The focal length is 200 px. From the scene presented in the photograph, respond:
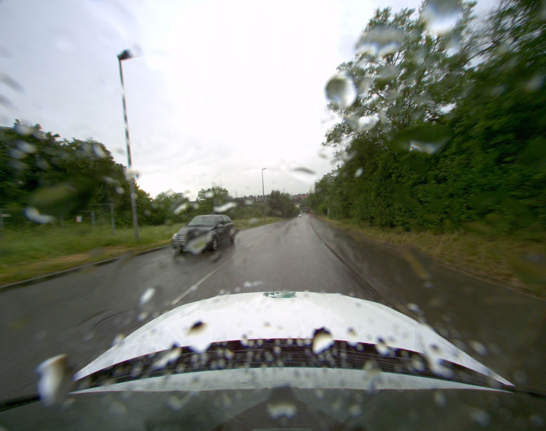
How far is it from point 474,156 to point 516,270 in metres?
2.85

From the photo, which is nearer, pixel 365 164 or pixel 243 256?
pixel 243 256

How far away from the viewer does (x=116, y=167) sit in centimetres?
2300

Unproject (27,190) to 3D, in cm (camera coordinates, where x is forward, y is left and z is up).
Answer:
(1791, 2183, 204)

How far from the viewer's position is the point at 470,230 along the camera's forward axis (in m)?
5.58

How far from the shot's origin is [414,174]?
7.96 m

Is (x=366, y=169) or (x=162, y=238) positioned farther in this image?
(x=366, y=169)

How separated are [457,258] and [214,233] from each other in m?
8.48

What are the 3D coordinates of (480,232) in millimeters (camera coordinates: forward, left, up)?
(5270, -5251, -464)

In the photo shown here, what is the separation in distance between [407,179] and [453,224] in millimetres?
2695

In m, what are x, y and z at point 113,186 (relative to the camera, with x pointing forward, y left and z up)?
(21.16, 16.92, 2.88)

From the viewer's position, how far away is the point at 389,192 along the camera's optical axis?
9.73 meters

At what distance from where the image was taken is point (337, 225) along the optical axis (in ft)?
69.5

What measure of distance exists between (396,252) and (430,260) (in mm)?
2149

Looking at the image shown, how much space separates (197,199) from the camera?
6408 cm

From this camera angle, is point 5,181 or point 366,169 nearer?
point 366,169

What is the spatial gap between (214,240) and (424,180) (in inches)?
344

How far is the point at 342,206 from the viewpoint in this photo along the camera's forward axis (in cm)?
2369

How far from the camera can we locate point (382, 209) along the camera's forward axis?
1024 cm

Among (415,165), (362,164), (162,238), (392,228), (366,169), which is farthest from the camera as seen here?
(362,164)

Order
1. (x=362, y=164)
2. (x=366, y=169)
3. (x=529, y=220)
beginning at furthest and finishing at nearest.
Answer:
(x=362, y=164), (x=366, y=169), (x=529, y=220)

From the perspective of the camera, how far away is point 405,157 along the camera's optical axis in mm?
8361

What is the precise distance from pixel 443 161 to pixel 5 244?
1374 centimetres
